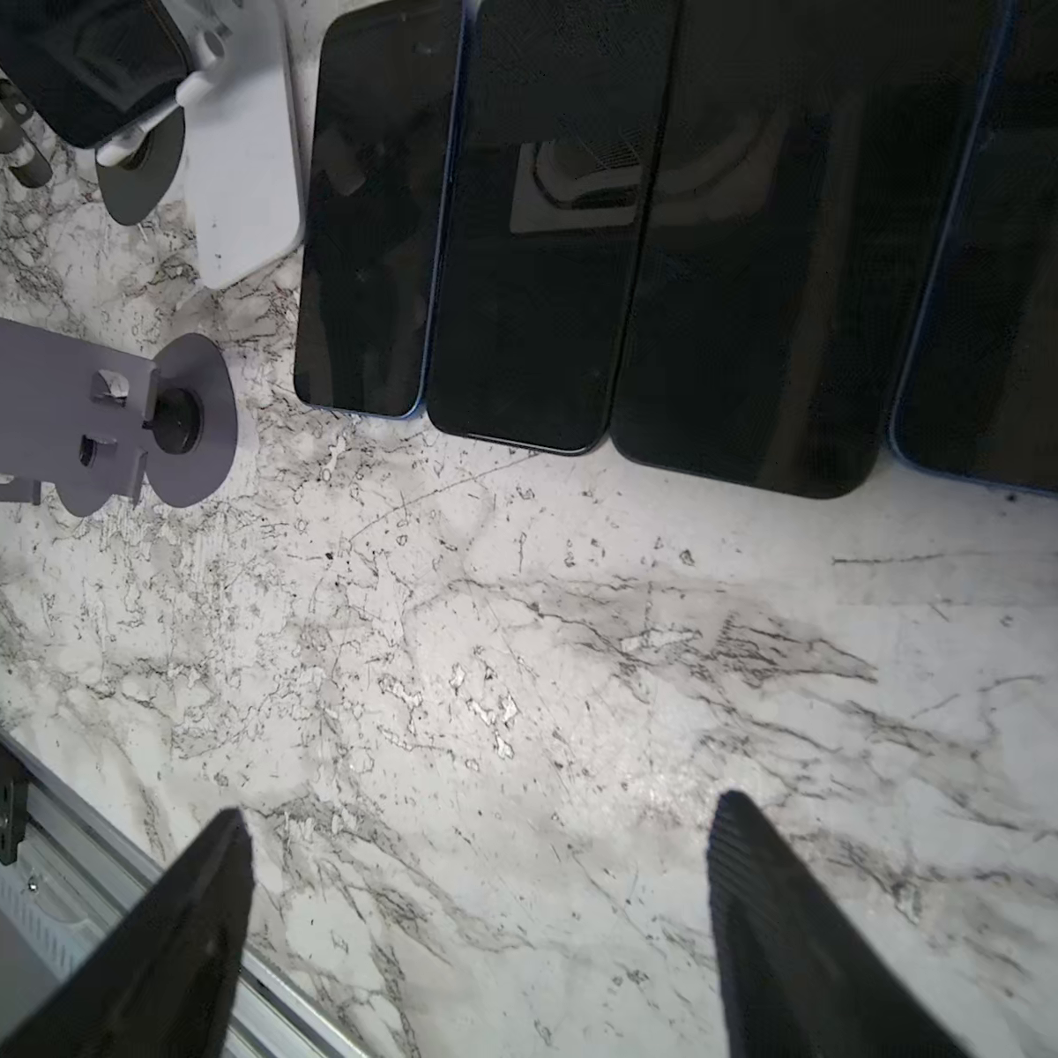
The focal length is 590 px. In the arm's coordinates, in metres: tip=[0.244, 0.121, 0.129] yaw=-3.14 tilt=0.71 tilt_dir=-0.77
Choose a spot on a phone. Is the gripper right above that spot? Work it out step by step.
Phone: at (389, 46)
Spot straight below the gripper: (625, 670)
Gap right in the image ≈ -0.085 m
Gap up in the image ≈ 0.216 m
Image right, in the arm's axes = (cos(yaw), sin(yaw)) = (cos(-3.14), sin(-3.14)) = (-1.000, -0.002)
Image up, in the arm's axes = (-sin(yaw), cos(yaw)) = (0.002, -1.000)
Move = gap right × image right + gap up × image up = -0.085 × (-1.000, -0.002) + 0.216 × (0.002, -1.000) = (0.085, -0.216) m
New position = tip + move = (0.244, 0.121) + (0.085, -0.216) = (0.329, -0.095) m
Distance to move = √(0.085² + (-0.216)²) = 0.232 m
Lined up (within 0.02 m)? 0.232 ≥ 0.02, so no
